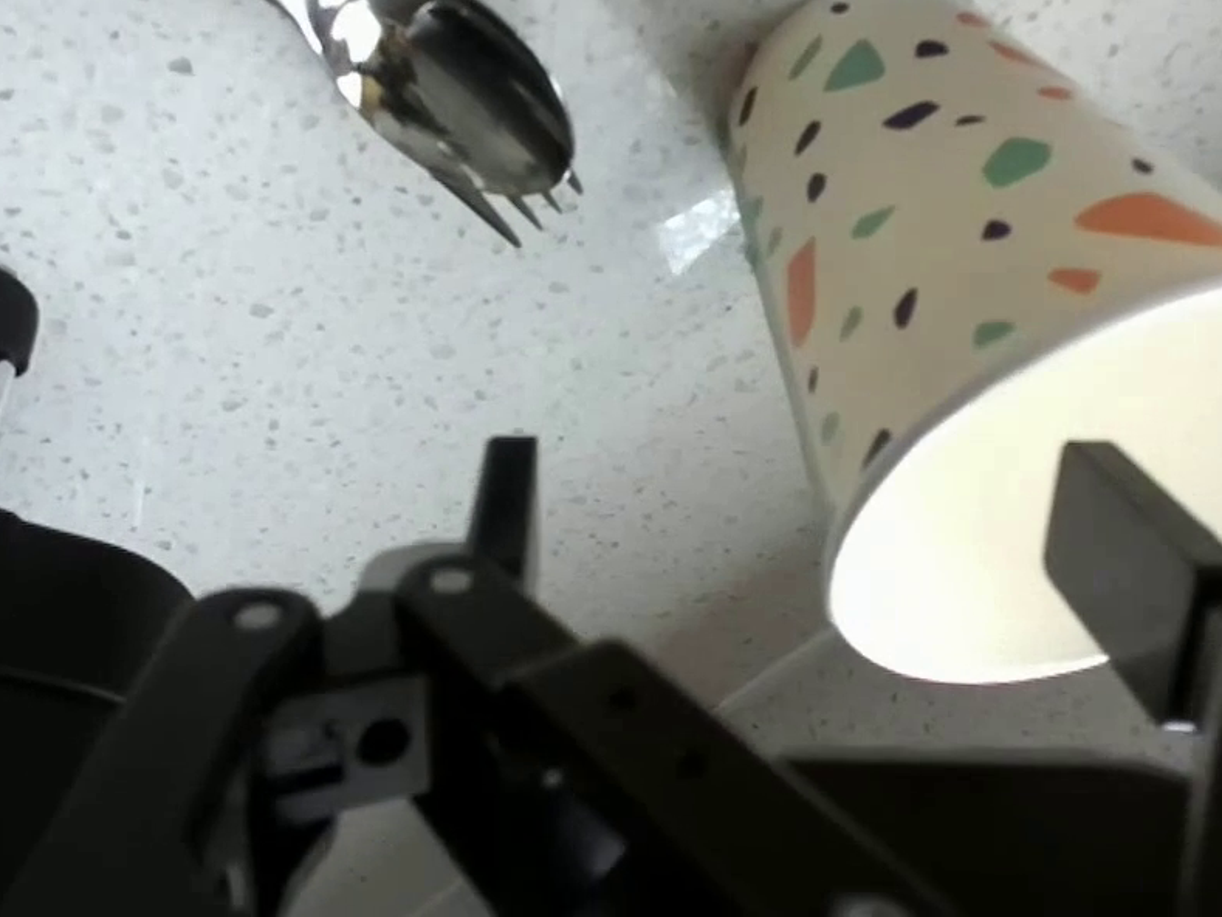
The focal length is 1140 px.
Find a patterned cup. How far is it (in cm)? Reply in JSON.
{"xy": [1030, 299], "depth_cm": 14.8}
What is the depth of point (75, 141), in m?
0.214
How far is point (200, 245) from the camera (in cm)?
23.5
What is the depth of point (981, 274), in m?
0.154
